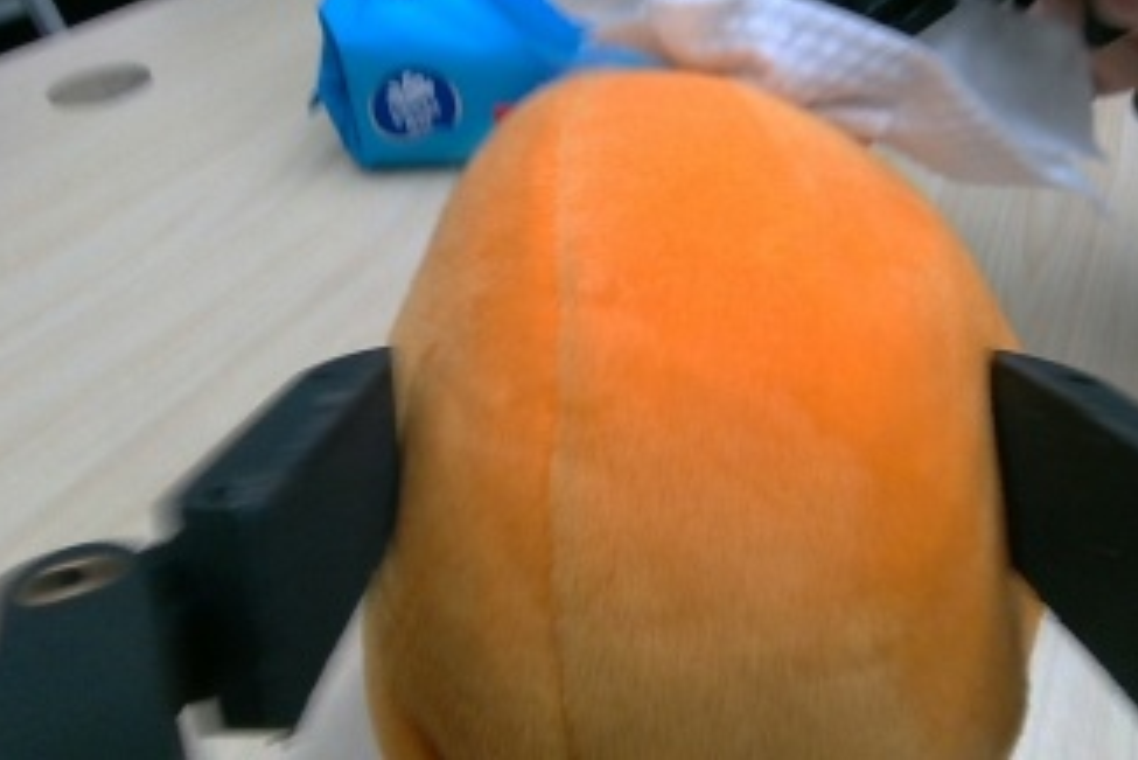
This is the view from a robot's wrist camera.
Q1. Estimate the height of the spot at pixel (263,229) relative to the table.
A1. 0.0 in

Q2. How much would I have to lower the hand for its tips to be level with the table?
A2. 3.4 in

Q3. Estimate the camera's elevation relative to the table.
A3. 6.8 in

